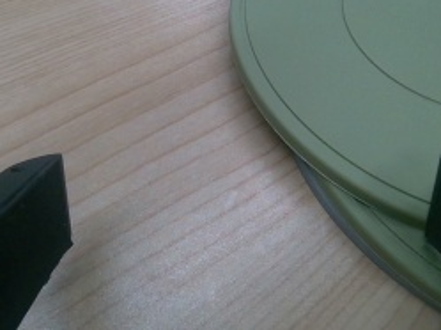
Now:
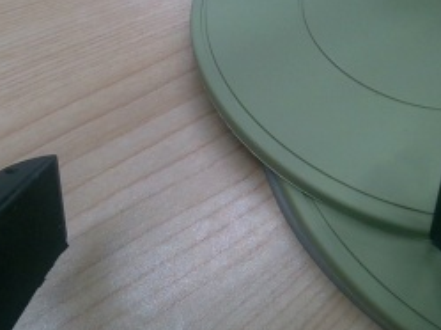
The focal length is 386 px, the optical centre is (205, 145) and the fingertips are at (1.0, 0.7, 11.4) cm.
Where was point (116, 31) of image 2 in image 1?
[138, 13]
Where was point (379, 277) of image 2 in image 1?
[408, 244]
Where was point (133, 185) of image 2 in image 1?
[161, 157]
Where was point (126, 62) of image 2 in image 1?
[150, 43]
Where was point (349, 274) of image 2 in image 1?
[379, 239]
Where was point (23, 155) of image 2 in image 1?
[51, 129]
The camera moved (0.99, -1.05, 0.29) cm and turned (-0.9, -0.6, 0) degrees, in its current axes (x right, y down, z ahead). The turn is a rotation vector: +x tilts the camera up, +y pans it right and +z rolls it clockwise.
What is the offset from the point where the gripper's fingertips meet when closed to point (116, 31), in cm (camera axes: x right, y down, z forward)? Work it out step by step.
Match in image 1: (138, 13)
Lens distortion: small
With the camera's turn undone = (138, 13) rotated by (0.9, 0.6, 0) degrees = (142, 6)
Shift in x = 142 - 116 = 26 px
Pixels from centre = 142 - 205 = -63 px
Depth = (focal length · move right - pixels from centre · move ahead) / shift = (386 · 0.99 - (-63) · 0.29) / 26 = (382.14 - (-18.27)) / 26 = 400.41 / 26 = 15.4 cm
Right of the camera = (x - centre x) · depth / focal length = (116 - 205) · 15.4 / 386 = -3.6 cm
Down from the camera = (y - centre y) · depth / focal length = (31 - 145) · 15.4 / 386 = -4.5 cm
Offset = (right, down, depth) - fingertips = (-3.6, -4.5, 15.4) - (1.0, 0.7, 11.4) = (-4.6, -5.2, 4.0) cm
Would closing now pinch that exact spot? no
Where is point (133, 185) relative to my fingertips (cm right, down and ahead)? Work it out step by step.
Match in image 1: (161, 157)
Lens distortion: small
With the camera's turn undone = (161, 157) rotated by (0.9, 0.6, 0) degrees = (165, 151)
Shift in y = 151 - 185 = -34 px
Pixels from centre = 151 - 145 = 6 px
Depth = (focal length · move down - pixels from centre · move ahead) / shift = (386 · (-1.05) - 6 · 0.29) / (-34) = (-405.3 - 1.74) / (-34) = -407.04 / (-34) = 12.0 cm
Right of the camera = (x - centre x) · depth / focal length = (133 - 205) · 12.0 / 386 = -2.2 cm
Down from the camera = (y - centre y) · depth / focal length = (185 - 145) · 12.0 / 386 = 1.2 cm
Offset = (right, down, depth) - fingertips = (-2.2, 1.2, 12.0) - (1.0, 0.7, 11.4) = (-3.2, 0.5, 0.6) cm
Would closing now pinch that exact spot? maybe
